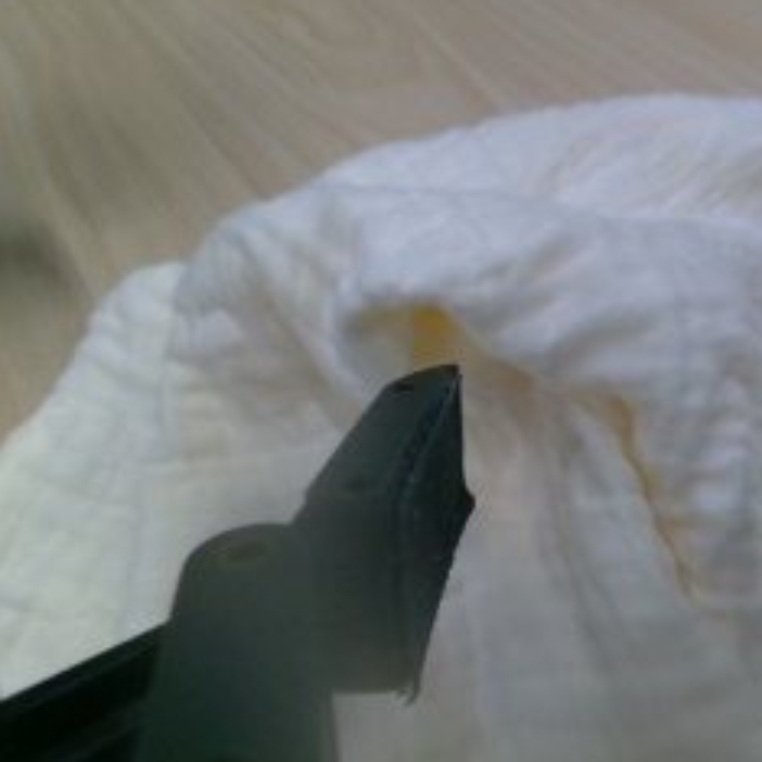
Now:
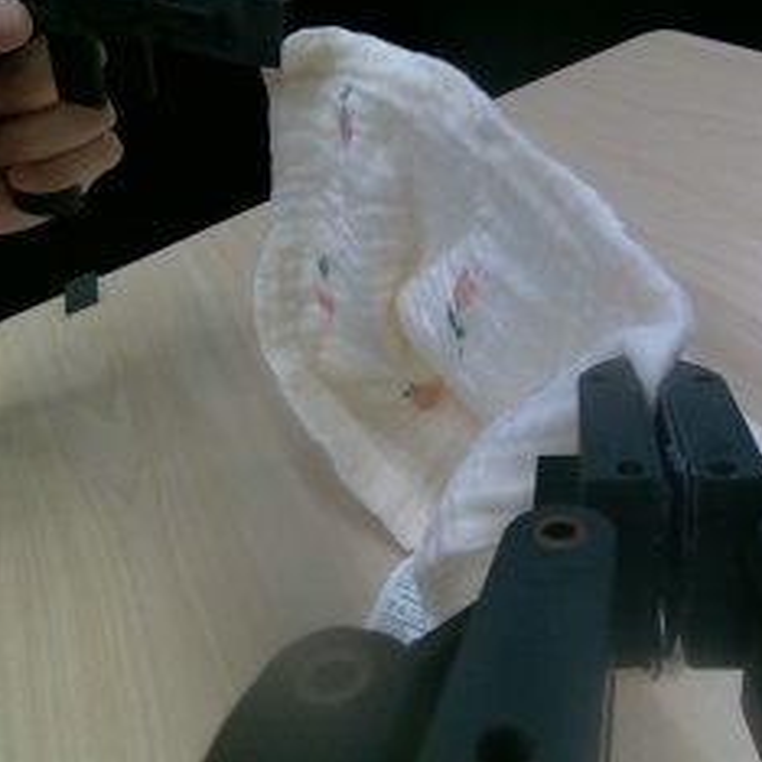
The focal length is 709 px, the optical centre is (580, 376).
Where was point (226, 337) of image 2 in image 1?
[35, 145]
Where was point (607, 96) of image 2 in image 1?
out of view
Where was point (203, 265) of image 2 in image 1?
[4, 31]
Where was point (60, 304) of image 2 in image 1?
out of view
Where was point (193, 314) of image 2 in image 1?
out of view
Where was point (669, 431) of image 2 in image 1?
on the gripper
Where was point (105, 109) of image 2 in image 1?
out of view
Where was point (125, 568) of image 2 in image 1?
out of view
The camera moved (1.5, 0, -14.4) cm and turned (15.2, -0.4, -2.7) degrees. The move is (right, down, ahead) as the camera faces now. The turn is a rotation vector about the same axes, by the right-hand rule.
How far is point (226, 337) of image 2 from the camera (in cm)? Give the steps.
In image 1: (35, 145)
Lens distortion: small
Corrected for the turn = (35, 145) rotated by (-15.2, 0.4, 2.7) degrees = (77, 318)
Shift in x = 77 - 226 = -149 px
Pixels from centre = 77 - 580 = -503 px
Depth = (focal length × move right - pixels from centre × move ahead) / shift = (709 × 1.5 - (-503) × (-14.4)) / (-149) = (1063.5 - 7243.2) / (-149) = -6179.7 / (-149) = 41.5 cm
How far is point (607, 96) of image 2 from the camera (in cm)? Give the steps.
In image 1: out of view, so can't triangulate
Depth ≈ 56.2 cm
